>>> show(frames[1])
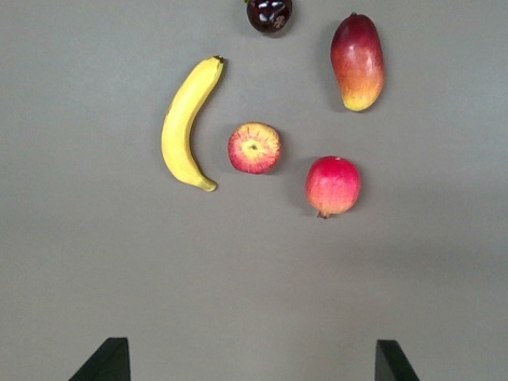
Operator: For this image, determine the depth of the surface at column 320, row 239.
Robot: Approximately 63.2 centimetres.
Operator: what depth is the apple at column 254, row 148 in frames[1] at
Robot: Approximately 56.2 centimetres.
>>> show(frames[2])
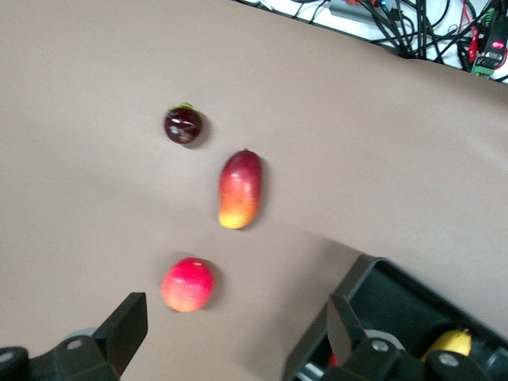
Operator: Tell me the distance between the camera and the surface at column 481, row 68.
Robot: Approximately 44.7 centimetres.
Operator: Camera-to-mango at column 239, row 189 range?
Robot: Approximately 45.2 centimetres.
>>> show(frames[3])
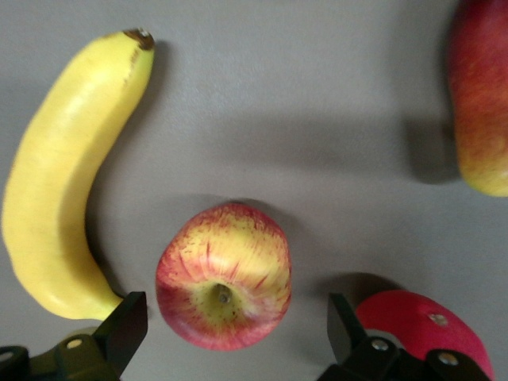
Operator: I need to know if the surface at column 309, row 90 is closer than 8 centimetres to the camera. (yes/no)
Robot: No.
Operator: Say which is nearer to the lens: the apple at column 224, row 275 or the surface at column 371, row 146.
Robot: The apple at column 224, row 275.
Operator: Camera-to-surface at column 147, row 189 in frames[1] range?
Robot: Approximately 65.8 centimetres.
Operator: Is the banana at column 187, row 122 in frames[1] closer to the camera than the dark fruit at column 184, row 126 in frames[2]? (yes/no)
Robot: No.
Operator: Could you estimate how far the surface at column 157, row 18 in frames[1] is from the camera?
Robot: Approximately 61.6 centimetres.
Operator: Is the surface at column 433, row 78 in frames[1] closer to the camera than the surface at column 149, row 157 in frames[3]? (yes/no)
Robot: No.
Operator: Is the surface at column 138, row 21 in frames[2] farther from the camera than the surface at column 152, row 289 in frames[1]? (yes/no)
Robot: No.
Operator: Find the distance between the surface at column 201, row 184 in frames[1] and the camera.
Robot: Approximately 62.9 centimetres.
